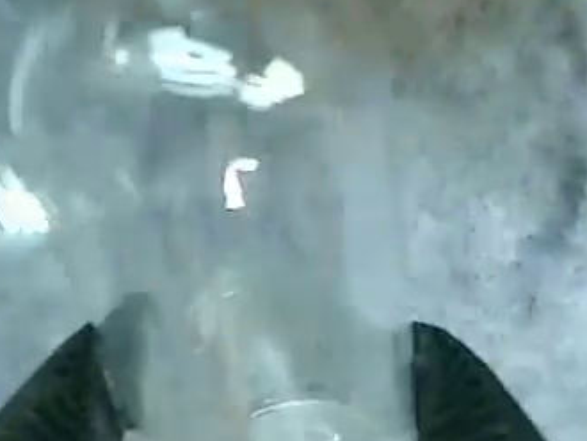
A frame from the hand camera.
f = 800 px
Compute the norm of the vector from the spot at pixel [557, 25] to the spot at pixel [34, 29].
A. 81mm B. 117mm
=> A
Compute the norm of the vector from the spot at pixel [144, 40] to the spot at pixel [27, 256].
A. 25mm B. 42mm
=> B
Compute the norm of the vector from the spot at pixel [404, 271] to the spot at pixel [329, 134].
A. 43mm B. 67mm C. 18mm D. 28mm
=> D
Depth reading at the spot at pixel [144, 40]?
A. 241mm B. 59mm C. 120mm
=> C
